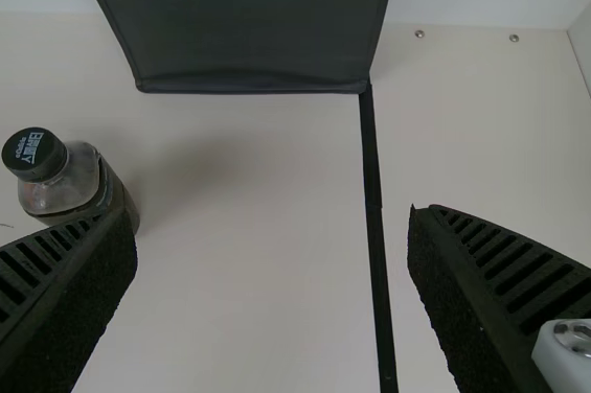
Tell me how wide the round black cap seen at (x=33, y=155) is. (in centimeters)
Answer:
4.1 centimeters
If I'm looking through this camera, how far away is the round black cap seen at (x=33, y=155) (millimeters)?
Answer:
300 millimeters
